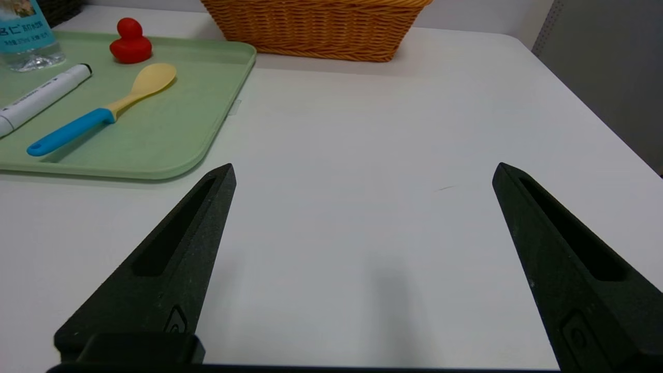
check: width of the red rubber duck < 3 in?
Answer:
Yes.
